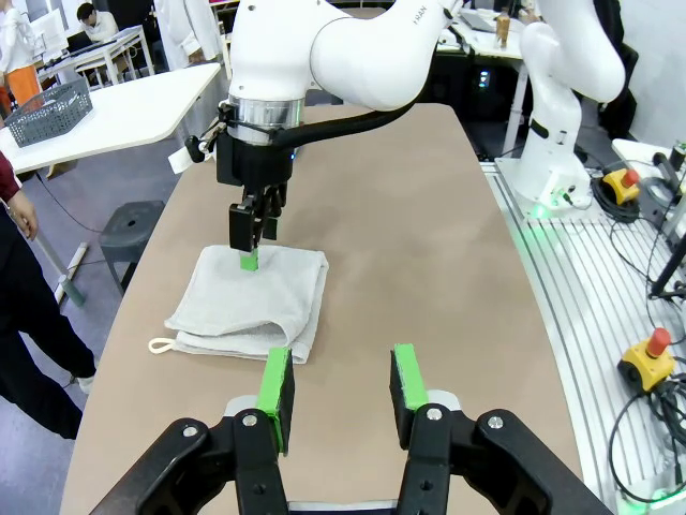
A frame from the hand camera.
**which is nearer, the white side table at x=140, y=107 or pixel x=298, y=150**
Pixel x=298, y=150

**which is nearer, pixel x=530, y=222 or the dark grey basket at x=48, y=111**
Pixel x=530, y=222

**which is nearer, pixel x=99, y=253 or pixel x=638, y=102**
Pixel x=99, y=253

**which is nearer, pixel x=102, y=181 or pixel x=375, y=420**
Pixel x=375, y=420

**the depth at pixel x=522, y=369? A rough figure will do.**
42 cm

